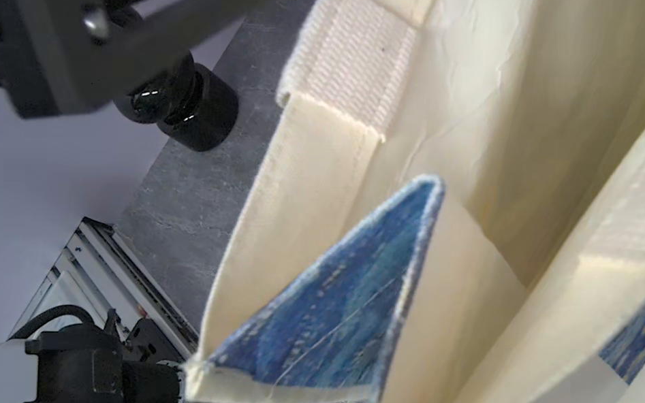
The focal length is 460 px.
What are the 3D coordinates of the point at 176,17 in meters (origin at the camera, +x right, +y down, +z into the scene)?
(-0.041, -0.050, 0.153)

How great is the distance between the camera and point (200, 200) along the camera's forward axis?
0.577 metres

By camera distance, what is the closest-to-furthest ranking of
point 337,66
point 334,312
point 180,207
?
point 334,312 < point 337,66 < point 180,207

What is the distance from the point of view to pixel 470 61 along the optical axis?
15.9 cm

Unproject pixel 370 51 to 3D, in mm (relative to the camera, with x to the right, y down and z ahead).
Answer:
(17, -44, 153)

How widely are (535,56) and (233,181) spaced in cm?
42.4

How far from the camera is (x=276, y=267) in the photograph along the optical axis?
0.134 metres

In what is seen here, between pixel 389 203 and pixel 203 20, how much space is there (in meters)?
0.095

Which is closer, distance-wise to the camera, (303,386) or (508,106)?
(303,386)

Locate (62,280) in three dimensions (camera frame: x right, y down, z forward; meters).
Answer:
(-0.335, 0.102, 0.664)

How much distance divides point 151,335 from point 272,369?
452mm

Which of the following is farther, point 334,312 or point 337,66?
point 337,66

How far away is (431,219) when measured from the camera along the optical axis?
9.1 centimetres

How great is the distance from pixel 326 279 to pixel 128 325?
1.711ft

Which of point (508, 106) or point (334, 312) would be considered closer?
point (334, 312)

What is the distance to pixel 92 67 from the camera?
13.9 centimetres

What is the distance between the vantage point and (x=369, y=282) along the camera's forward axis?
0.376ft

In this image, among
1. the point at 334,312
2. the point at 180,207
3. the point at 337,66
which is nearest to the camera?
the point at 334,312

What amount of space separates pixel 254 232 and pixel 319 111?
41 millimetres

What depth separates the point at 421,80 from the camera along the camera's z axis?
0.157m

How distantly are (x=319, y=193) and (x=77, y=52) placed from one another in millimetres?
70

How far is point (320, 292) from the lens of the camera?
110 millimetres

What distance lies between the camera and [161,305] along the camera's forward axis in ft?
1.820
